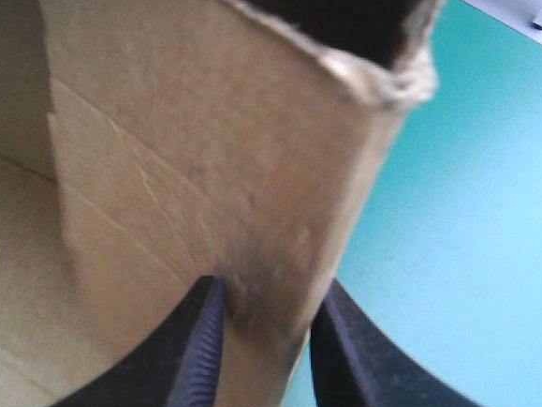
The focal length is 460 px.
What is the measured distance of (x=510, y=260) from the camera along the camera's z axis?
0.279 meters

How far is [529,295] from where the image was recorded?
0.267m

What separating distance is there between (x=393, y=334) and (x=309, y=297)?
0.165 meters

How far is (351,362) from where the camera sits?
81mm

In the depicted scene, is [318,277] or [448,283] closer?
[318,277]

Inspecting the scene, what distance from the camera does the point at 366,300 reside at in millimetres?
262

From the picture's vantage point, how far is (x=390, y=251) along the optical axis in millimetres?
279

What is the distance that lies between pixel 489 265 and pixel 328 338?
0.696ft

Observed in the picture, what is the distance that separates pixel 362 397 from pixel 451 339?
0.671ft

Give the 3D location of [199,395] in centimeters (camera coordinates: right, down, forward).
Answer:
(-1.3, 3.5, 8.7)

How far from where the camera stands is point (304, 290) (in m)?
0.104

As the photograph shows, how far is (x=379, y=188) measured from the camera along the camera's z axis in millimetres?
303

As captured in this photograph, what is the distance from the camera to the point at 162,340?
0.283 ft

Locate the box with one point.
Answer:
[197,152]

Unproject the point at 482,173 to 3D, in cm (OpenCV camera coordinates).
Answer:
(14.1, -2.0, 31.3)

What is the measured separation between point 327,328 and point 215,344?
2.6cm

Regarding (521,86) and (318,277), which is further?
(521,86)

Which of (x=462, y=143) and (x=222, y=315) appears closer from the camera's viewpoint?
(x=222, y=315)
